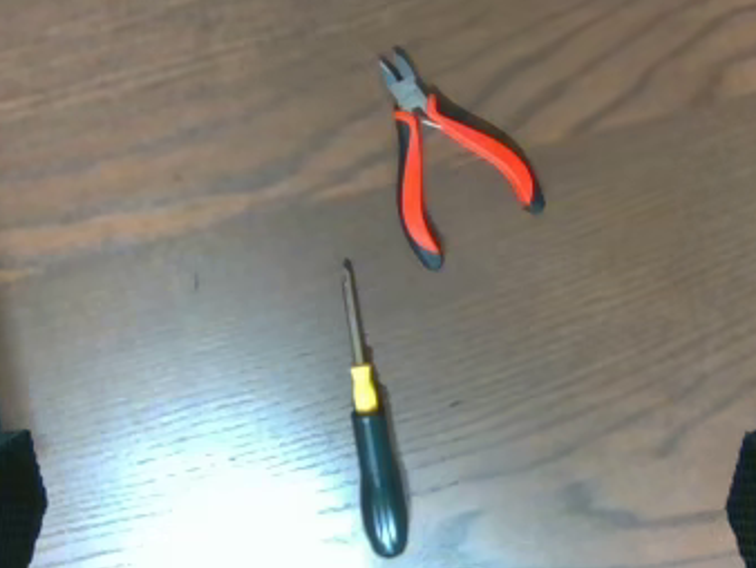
Query: Does the red pliers at pixel (x=423, y=106) sit farther than 1.5 centimeters from the gripper's aim axis? (Y/N)
Result: Y
Query: How far should the red pliers at pixel (x=423, y=106) move left/right, up/down and forward/back, in the camera's frame, to reach where the screwdriver at pixel (x=383, y=488) is?
Result: 2.0 centimeters left / 19.4 centimeters down / 0.4 centimeters forward
